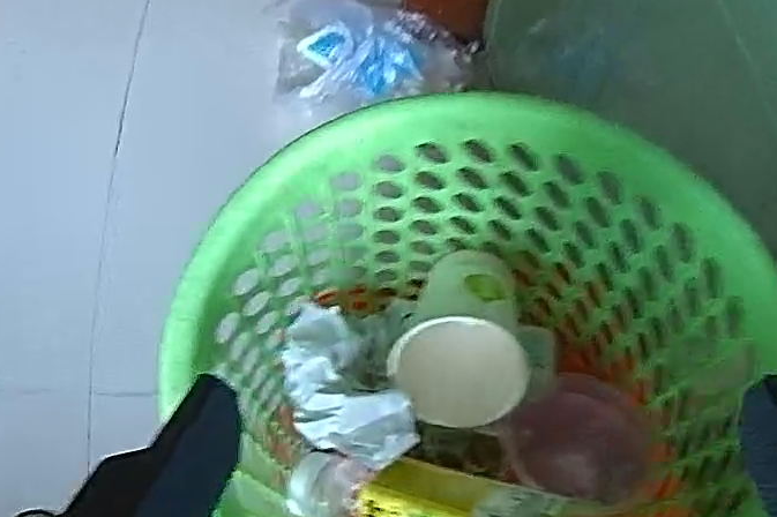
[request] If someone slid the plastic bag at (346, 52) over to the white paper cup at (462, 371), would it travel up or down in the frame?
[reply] Down
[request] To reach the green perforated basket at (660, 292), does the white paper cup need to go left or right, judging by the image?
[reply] Right
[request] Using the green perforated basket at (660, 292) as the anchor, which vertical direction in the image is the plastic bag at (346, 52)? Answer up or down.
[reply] Up
